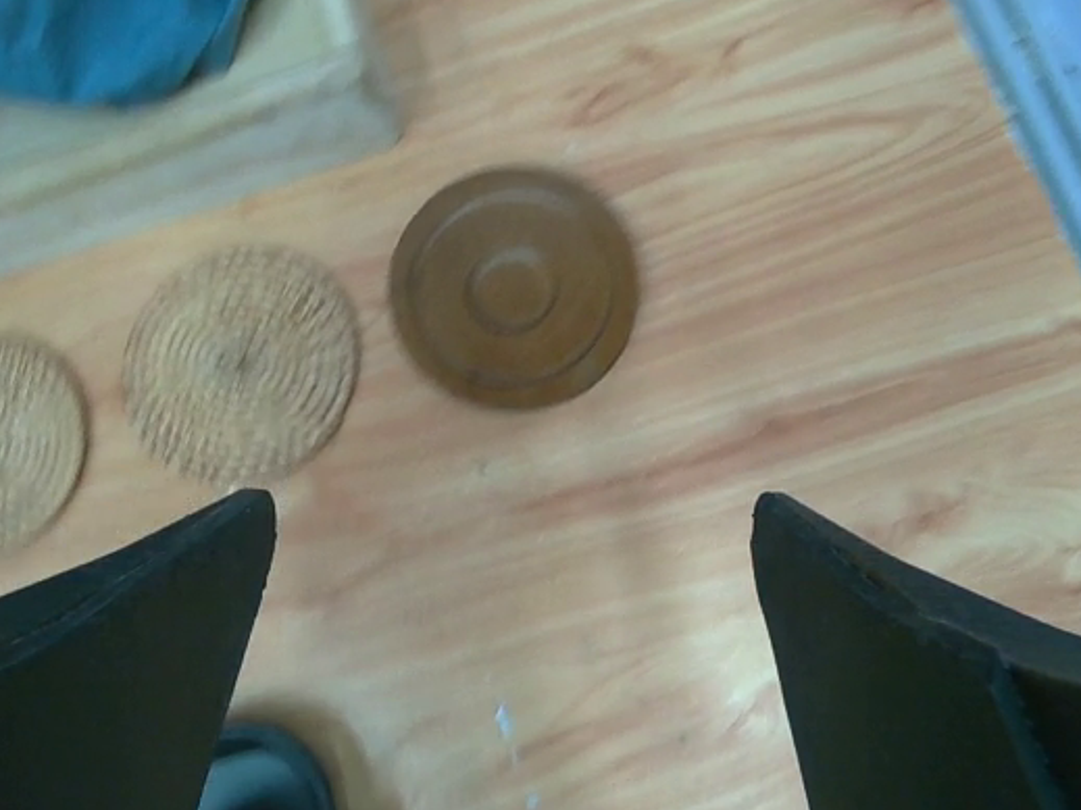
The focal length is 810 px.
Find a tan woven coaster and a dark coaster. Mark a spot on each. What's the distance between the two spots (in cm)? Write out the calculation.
Tan woven coaster: pixel (242, 357), depth ≈ 35.8 cm
Dark coaster: pixel (515, 273), depth ≈ 35.4 cm
Gap across the image ≈ 12.6 cm
Depth gap = 35.8 − 35.4 = 0.4 cm
Total distance = √(gap across the image² + depth gap²) = √(12.6² + 0.4²) = 12.6 cm
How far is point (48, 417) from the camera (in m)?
0.360
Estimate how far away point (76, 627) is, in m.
0.087
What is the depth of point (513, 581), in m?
0.337
